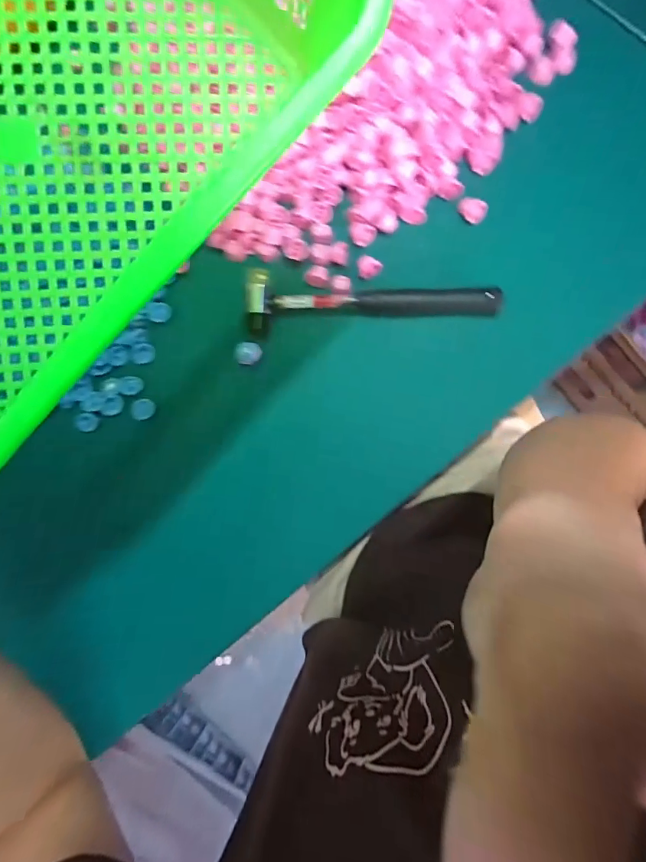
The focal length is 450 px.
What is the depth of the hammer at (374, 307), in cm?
42.3
